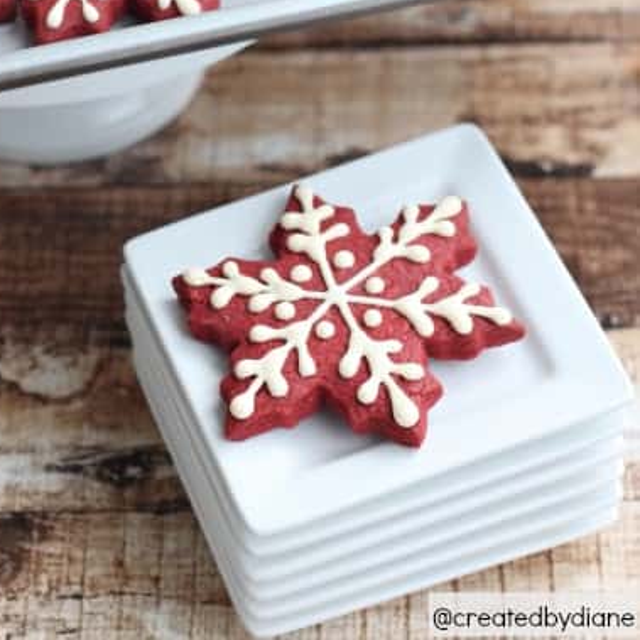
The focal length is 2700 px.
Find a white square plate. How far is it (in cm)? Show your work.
Position in the image: (473, 389)
Edge pixels: (176, 382), (588, 308)
Size in the image = √((588 − 176)² + (382 − 308)²) = 419 px
Real size ≈ 13.3 cm
Depth = focal length × real size ÷ size in the image = 2700 × 13.3 ÷ 419 = 85.7 cm
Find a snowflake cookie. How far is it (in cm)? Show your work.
Position in the image: (347, 318)
Edge pixels: (195, 335), (488, 291)
Size in the image = √((488 − 195)² + (335 − 291)²) = 296 px
Real size ≈ 9.4 cm
Depth = focal length × real size ÷ size in the image = 2700 × 9.4 ÷ 296 = 85.7 cm
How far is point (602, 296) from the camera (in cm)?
96.3
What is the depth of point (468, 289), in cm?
86.6
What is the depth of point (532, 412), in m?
0.840
